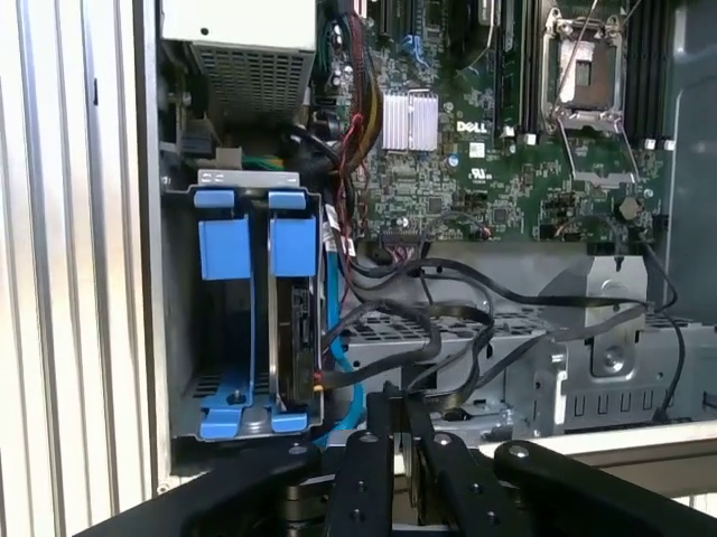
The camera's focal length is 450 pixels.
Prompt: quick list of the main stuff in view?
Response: motherboard, blue drive caddies, cables, metal case, black gripper

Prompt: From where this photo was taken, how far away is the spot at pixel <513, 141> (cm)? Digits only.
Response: 36.1

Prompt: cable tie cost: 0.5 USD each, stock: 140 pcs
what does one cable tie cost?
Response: 0.5 USD

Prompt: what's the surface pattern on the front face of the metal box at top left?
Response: It's perforated with a grid of small holes.

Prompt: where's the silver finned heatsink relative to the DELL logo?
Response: It's just to the left of the DELL logo.

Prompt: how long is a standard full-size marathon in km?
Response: about 42.2 km

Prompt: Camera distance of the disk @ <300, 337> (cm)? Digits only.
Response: 21.1

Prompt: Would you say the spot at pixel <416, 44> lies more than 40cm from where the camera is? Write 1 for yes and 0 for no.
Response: 0

